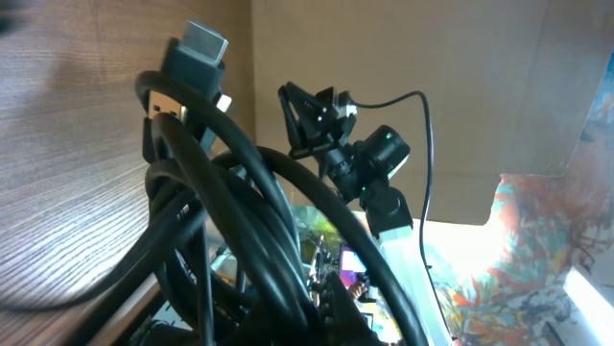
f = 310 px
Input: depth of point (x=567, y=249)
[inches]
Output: About 95.8 in.
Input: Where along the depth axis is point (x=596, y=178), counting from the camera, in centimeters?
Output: About 218.8 cm.
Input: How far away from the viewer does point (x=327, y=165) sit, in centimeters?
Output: About 46.1 cm.
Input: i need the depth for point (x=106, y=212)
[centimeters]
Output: About 39.8 cm.
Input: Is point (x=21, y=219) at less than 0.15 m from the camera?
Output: No.
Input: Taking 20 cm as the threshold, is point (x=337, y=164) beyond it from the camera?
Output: Yes.
